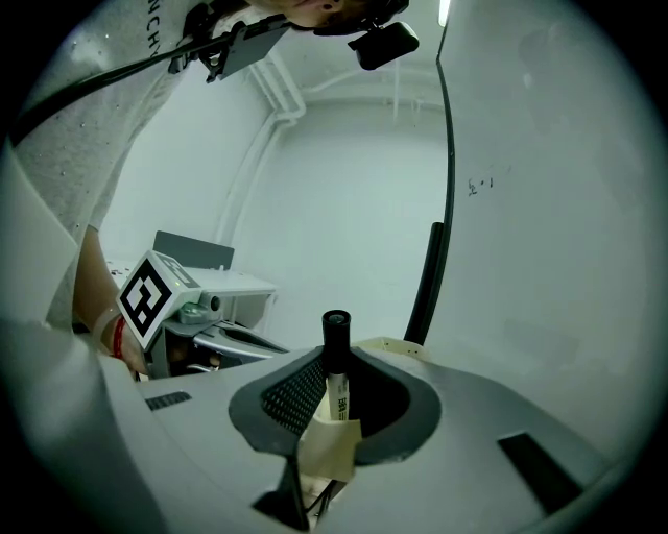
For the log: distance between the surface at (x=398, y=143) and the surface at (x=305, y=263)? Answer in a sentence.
A string stretched from the surface at (x=398, y=143) to the surface at (x=305, y=263) would measure 5.2 feet.
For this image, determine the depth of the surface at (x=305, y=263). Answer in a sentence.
The camera is separated from the surface at (x=305, y=263) by 5.3 feet.
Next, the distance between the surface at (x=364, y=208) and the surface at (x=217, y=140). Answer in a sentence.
The actual distance between the surface at (x=364, y=208) and the surface at (x=217, y=140) is close to 5.5 feet.
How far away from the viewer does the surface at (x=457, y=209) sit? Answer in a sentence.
The depth at the surface at (x=457, y=209) is 0.5 feet.
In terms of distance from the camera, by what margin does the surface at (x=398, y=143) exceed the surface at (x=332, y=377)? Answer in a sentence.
The surface at (x=398, y=143) sits deeper in the scene than the surface at (x=332, y=377), by 4.0 feet.
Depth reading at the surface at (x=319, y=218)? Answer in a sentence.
Seen from the camera, the surface at (x=319, y=218) lies at a depth of 5.1 feet.
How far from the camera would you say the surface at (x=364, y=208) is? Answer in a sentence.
From the lens, the surface at (x=364, y=208) is about 4.8 feet away.
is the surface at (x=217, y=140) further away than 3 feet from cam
yes
